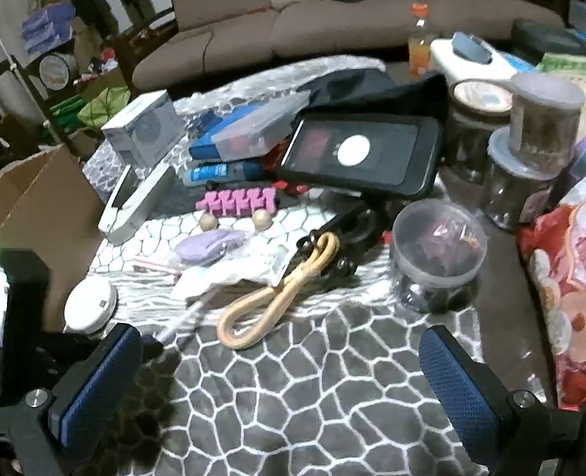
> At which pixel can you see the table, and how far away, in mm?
(309, 425), 243 mm
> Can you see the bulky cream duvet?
No.
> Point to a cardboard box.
(7, 231)
